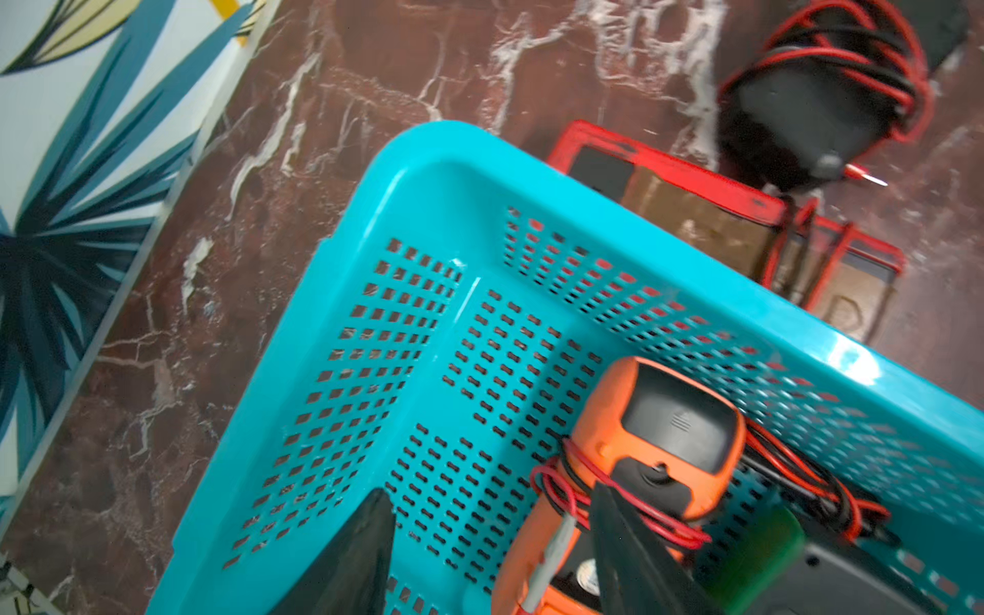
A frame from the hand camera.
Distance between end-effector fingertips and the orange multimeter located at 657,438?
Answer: 11.5 cm away.
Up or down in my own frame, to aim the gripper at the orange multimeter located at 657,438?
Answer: You'd move down.
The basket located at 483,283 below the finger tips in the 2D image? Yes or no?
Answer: No.
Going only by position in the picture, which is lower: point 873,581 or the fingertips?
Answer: Point 873,581 is lower in the picture.
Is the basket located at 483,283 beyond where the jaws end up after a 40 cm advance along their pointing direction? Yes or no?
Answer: no
